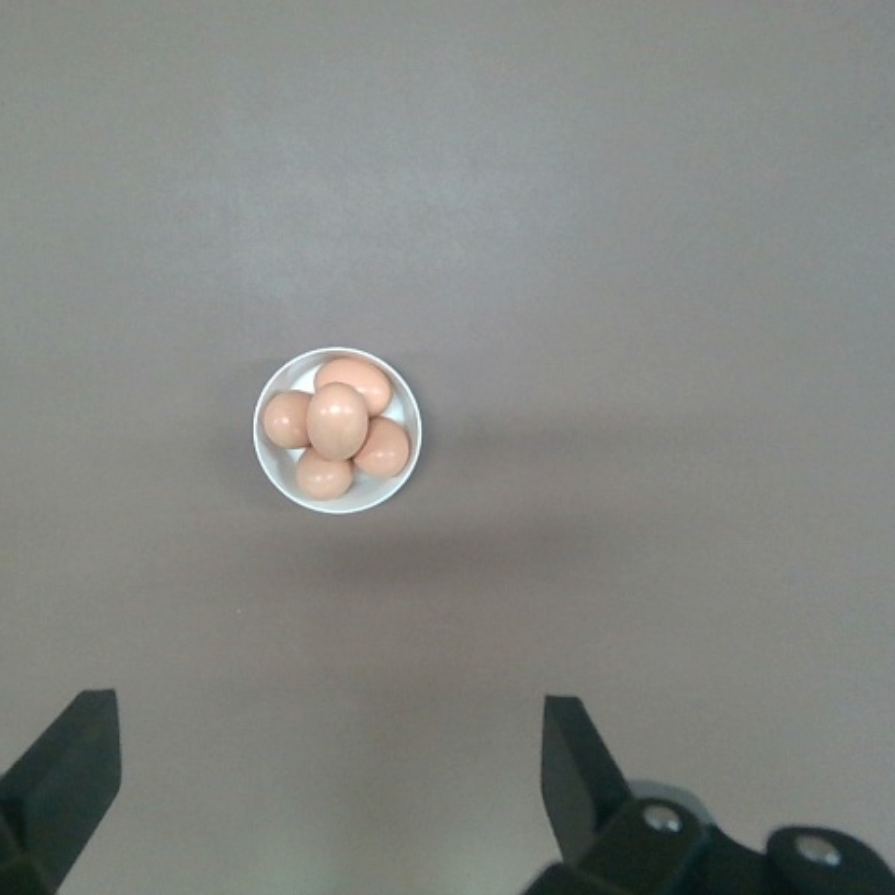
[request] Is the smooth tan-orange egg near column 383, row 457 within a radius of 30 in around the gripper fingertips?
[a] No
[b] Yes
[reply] b
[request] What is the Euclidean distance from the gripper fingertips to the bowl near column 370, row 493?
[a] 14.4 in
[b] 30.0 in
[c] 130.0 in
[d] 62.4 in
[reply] a
